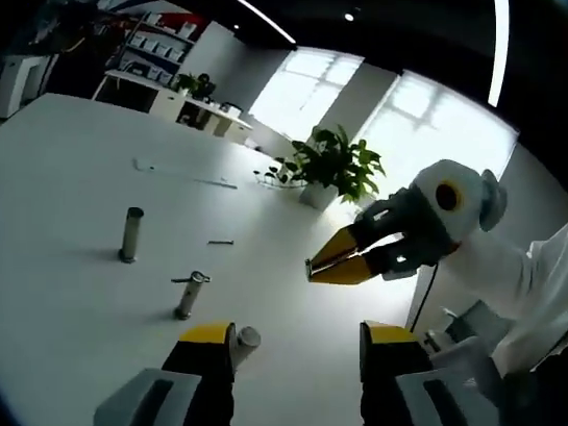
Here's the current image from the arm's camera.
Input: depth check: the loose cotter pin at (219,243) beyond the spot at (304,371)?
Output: yes
